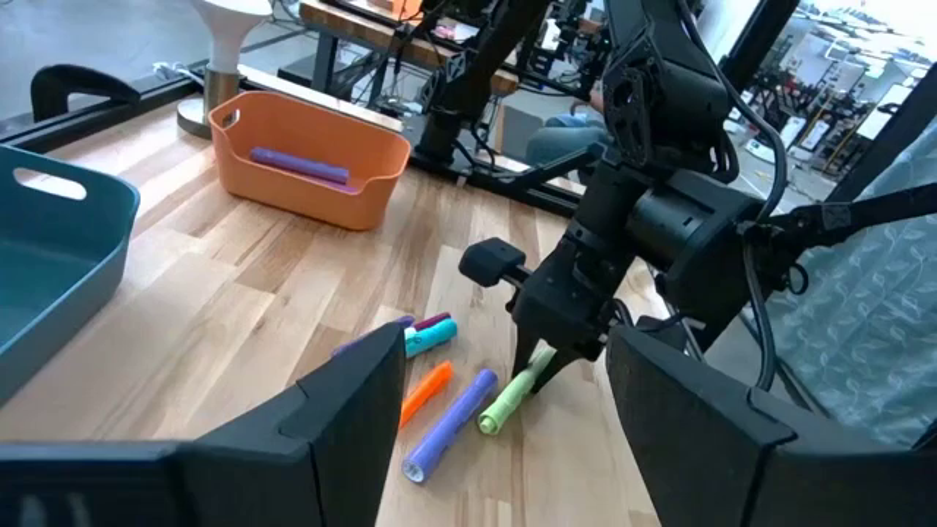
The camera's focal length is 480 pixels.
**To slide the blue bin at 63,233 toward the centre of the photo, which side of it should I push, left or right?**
left

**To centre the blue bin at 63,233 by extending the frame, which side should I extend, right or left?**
left

